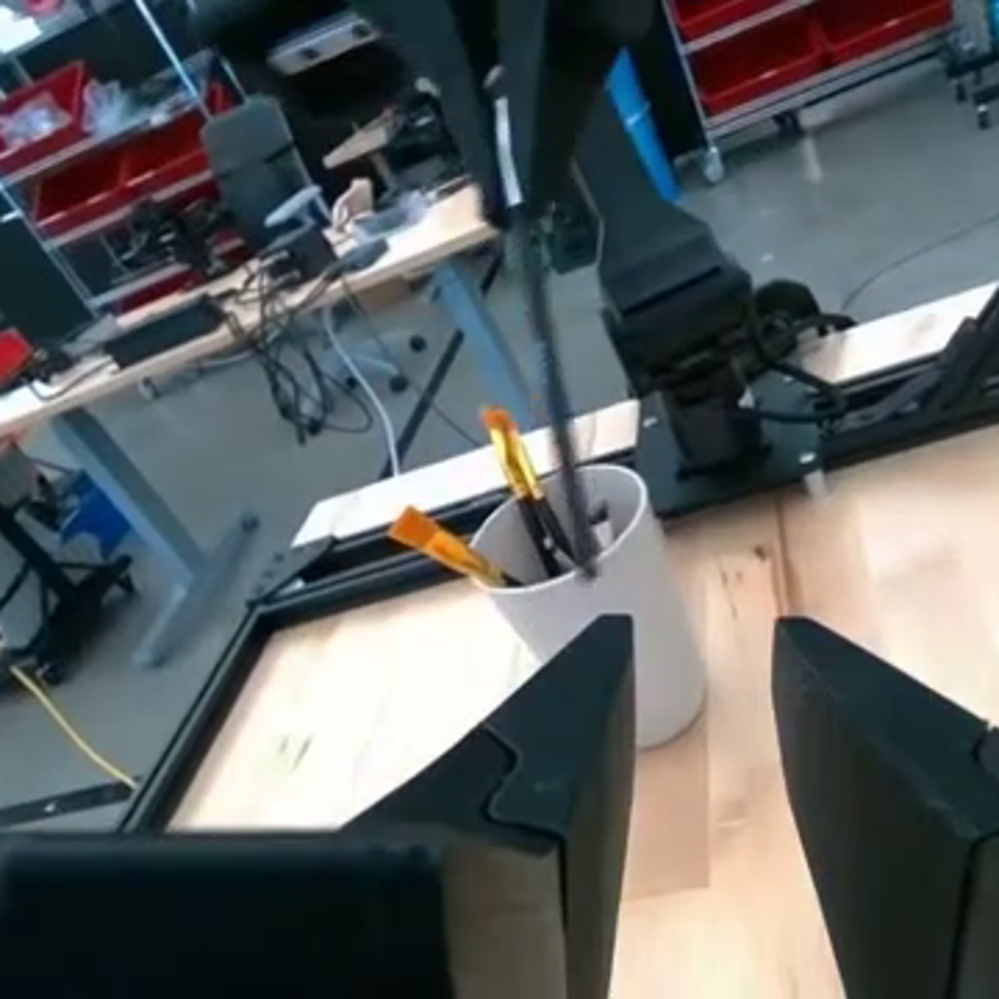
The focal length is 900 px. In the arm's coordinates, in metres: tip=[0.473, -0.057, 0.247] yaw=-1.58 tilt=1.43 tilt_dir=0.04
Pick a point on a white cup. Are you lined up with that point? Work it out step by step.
White cup: pixel (548, 609)
Where the gripper would land, going straight down: below the image
Gap right in the image ~ -0.090 m
Gap up in the image ~ 0.219 m
Image right, in the arm's axes = (cos(yaw), sin(yaw)) = (cos(-1.58), sin(-1.58)) = (-0.009, -1.000)
Image up, in the arm's axes = (-sin(yaw), cos(yaw)) = (1.000, -0.009)
Move = gap right * image right + gap up * image up = -0.090 * (-0.009, -1.000) + 0.219 * (1.000, -0.009) = (0.220, 0.088) m
Target = tip + move = (0.473, -0.057) + (0.220, 0.088) = (0.693, 0.031) m
Distance to move = sqrt(0.220**2 + 0.088**2) = 0.237 m
Lined up (within 0.02 m)? 0.237 >= 0.02, so no
